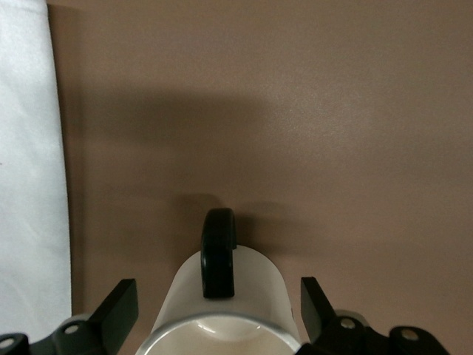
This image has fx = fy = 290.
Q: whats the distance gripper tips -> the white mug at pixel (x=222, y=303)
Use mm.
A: Close to 24 mm.
